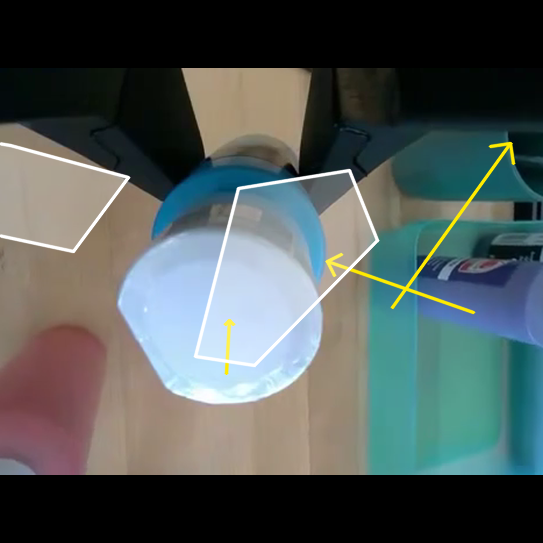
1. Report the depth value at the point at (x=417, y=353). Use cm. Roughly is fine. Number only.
35
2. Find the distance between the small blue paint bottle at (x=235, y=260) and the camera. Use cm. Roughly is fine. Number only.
5
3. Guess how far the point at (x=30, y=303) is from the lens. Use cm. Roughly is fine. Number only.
24
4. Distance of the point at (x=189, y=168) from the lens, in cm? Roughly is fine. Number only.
9
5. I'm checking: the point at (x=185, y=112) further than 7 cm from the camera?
Yep.
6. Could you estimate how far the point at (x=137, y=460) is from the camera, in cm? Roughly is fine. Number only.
27
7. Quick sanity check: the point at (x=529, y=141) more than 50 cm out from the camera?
Nope.
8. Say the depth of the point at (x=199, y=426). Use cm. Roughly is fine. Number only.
28
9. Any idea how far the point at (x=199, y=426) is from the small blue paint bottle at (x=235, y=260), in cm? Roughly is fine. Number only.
27
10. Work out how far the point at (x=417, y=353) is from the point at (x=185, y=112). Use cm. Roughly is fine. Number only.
32
